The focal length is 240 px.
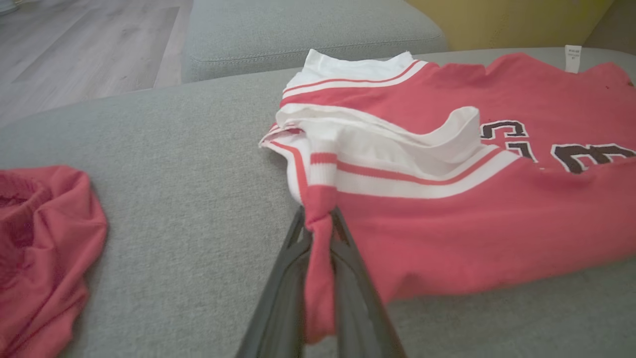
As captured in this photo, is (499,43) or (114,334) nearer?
(114,334)

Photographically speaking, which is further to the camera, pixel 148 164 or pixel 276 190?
pixel 148 164

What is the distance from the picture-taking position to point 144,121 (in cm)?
23.3

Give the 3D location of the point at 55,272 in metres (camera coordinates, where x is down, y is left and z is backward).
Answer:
(0.044, 0.139, -0.121)

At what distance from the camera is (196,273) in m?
0.136

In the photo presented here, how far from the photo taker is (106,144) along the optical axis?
0.211 meters

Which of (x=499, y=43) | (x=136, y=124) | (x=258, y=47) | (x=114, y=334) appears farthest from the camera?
(x=499, y=43)

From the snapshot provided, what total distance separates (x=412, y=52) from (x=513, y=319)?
504 mm

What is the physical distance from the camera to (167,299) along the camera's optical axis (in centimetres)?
12.8

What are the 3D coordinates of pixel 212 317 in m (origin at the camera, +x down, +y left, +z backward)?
(0.065, 0.054, -0.123)

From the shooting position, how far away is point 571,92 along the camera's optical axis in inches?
9.08

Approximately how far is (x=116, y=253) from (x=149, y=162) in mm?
79

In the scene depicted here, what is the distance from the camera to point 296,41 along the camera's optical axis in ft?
1.434

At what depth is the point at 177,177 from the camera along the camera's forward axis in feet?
0.591

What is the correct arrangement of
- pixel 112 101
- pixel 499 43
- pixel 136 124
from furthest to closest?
pixel 499 43 > pixel 112 101 > pixel 136 124

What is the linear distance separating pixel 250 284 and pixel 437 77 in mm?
252

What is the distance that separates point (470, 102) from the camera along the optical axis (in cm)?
22.5

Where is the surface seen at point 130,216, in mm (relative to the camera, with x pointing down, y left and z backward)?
(18, 125, -159)

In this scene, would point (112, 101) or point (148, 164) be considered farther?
point (112, 101)

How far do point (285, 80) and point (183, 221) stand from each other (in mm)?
202

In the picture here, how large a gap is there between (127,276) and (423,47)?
587 millimetres

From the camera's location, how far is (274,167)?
18.3cm

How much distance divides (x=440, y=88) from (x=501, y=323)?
0.209 m
